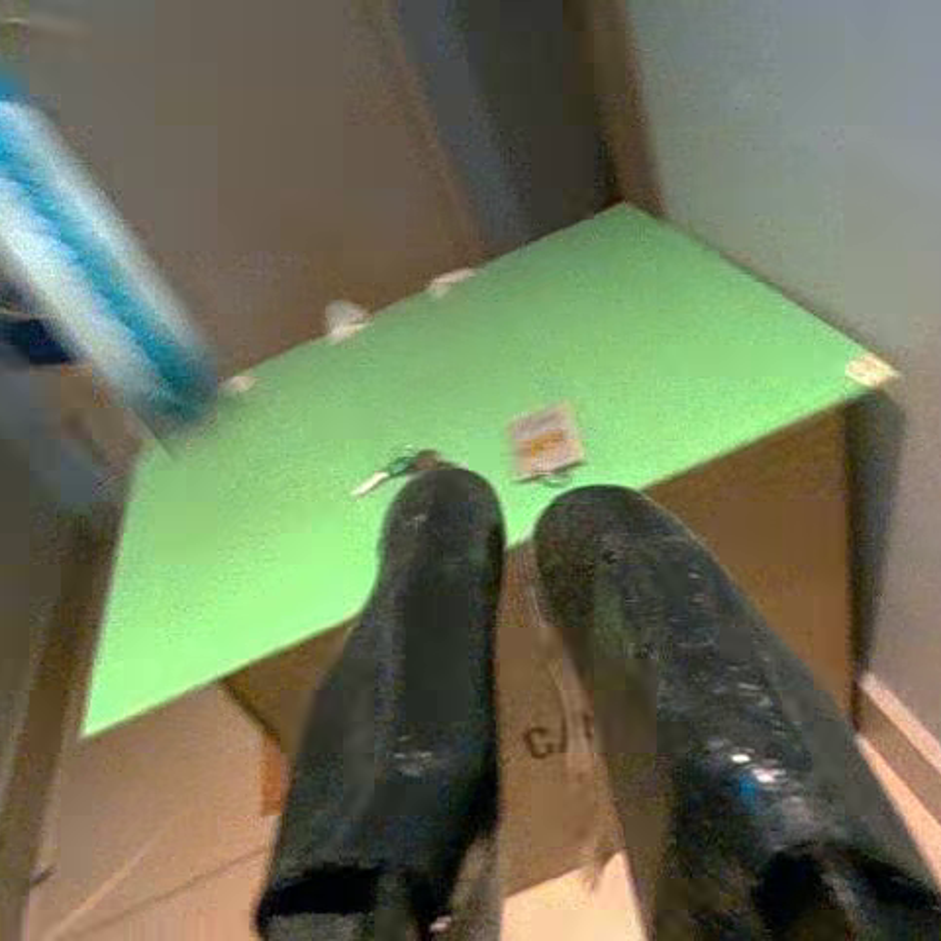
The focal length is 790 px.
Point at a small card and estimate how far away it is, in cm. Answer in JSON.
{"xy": [545, 436], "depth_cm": 59.8}
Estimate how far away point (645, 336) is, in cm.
66.3
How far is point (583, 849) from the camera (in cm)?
80.8
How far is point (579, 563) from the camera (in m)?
0.085
